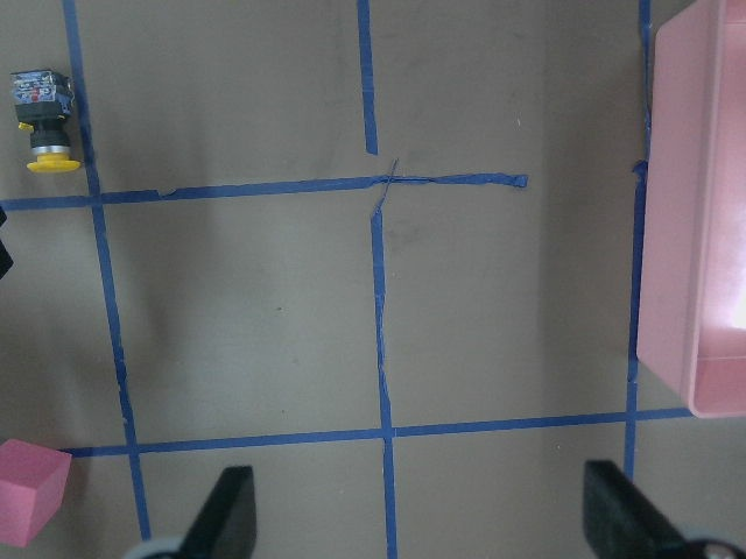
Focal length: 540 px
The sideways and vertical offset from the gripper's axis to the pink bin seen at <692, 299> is 22.1 centimeters to the right and 1.9 centimeters up.
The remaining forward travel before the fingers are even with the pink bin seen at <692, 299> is 24.6 centimeters.
